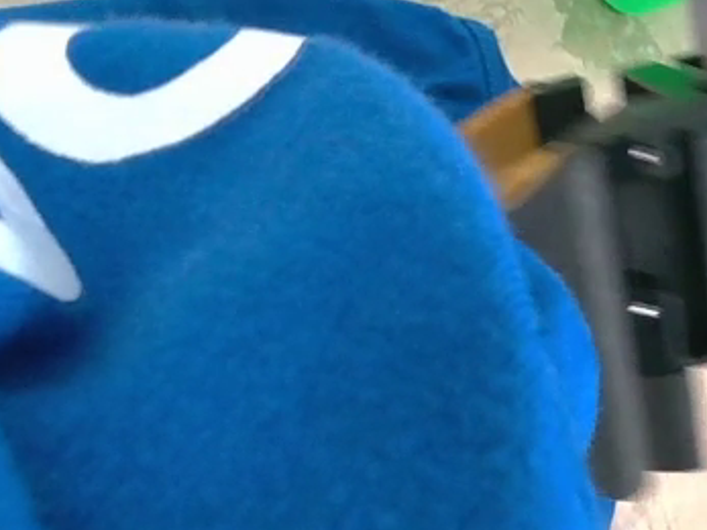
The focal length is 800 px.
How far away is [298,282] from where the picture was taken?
0.203 ft

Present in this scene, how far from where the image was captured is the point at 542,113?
0.686 ft

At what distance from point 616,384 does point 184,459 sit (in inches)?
3.42

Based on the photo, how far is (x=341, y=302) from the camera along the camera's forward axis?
0.200 feet

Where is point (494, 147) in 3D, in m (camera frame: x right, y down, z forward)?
(0.038, -0.031, 0.211)

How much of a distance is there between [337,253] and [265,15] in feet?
0.86

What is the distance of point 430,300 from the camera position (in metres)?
0.06

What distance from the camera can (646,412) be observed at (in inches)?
5.13

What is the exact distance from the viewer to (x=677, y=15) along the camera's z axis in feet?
1.75

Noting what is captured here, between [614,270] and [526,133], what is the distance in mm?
94

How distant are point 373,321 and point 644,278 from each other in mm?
83

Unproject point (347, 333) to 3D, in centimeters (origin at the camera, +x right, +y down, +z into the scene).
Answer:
(0.0, 0.5, 6.0)

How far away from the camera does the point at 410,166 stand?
6.5 cm

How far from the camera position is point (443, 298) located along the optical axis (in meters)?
0.06

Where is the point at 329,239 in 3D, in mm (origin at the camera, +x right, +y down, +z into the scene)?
(-2, -2, 63)

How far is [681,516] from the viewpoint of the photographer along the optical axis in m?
0.38

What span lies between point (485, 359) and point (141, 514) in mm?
26

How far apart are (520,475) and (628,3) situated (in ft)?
1.56
